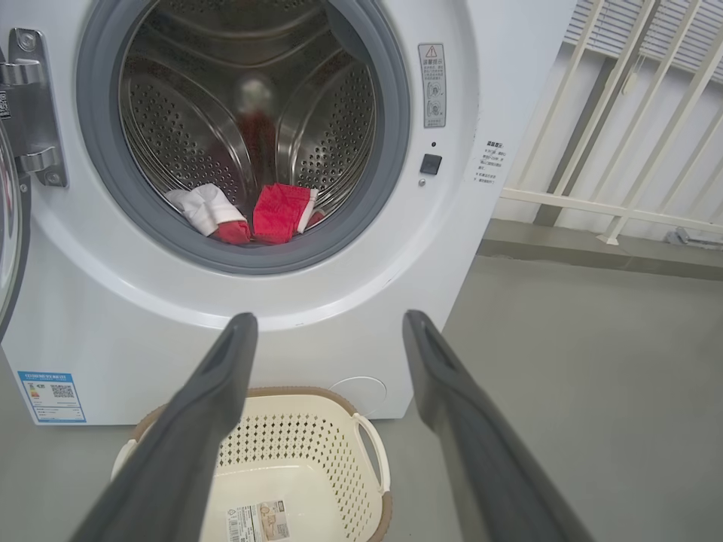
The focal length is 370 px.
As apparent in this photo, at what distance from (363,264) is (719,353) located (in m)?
1.204

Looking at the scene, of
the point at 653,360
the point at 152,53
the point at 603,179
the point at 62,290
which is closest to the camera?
the point at 62,290

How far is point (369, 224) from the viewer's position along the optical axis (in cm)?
45.7

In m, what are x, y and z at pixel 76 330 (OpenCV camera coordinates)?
(-0.347, 0.073, 0.416)

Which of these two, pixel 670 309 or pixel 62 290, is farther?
pixel 670 309

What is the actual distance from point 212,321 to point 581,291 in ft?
3.875

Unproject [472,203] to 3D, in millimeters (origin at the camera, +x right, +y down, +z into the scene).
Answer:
(130, -79, 447)

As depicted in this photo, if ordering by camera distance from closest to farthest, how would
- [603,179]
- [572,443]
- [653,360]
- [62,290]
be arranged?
[62,290]
[572,443]
[653,360]
[603,179]

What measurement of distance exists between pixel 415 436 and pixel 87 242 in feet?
1.883

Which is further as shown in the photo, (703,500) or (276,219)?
(703,500)

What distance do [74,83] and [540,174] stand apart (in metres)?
1.485

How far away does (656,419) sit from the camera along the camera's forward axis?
0.817 m

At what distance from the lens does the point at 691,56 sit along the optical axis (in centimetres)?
119.9

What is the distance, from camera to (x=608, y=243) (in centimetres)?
148.7

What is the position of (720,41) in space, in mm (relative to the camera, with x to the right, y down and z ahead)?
(1118, -715, 1149)

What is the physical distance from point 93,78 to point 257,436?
1.569 ft

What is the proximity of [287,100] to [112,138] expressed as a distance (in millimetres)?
365

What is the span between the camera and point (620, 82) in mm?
1253

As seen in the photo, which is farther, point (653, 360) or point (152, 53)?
point (653, 360)

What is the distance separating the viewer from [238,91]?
0.634 m

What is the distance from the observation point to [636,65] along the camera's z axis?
121.9 centimetres

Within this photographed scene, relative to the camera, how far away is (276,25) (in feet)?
1.782

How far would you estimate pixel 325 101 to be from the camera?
63.7cm
